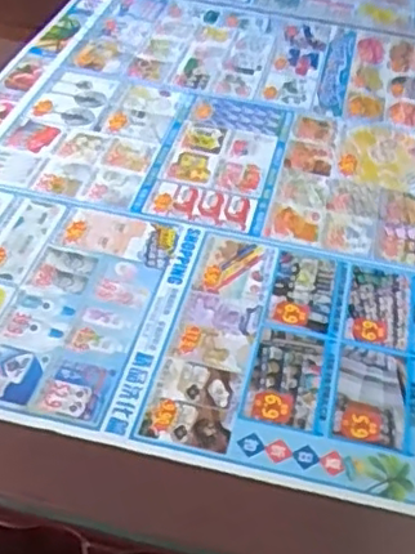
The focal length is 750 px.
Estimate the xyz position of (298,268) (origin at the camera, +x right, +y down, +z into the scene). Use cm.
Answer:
(4.9, -0.5, 39.8)

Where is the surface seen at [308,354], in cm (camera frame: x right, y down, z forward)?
(4.8, 3.7, 35.4)

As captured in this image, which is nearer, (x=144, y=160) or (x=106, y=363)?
(x=106, y=363)

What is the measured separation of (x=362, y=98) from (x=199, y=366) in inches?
11.18

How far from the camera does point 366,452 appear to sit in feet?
1.038

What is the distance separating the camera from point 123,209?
426mm

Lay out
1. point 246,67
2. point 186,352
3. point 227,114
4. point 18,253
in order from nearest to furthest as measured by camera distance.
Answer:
point 186,352, point 18,253, point 227,114, point 246,67

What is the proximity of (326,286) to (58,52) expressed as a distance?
30.4 centimetres

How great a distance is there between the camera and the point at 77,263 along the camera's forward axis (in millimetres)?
392

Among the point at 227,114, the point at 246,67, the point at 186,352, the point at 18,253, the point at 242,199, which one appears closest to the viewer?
the point at 186,352

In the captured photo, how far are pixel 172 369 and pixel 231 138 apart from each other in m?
0.202

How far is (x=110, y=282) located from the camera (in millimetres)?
381

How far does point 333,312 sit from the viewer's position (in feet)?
1.232

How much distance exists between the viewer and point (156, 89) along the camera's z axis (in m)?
0.527

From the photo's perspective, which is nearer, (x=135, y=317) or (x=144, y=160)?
(x=135, y=317)

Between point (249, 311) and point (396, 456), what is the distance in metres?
0.102

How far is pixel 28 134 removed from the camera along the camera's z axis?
477mm

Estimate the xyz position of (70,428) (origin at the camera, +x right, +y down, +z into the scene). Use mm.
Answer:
(-58, 64, 317)

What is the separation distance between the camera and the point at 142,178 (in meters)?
0.450

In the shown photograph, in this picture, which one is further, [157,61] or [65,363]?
[157,61]

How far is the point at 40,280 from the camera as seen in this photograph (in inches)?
14.94

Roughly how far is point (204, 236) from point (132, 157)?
87mm

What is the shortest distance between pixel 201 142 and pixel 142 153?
0.040 metres
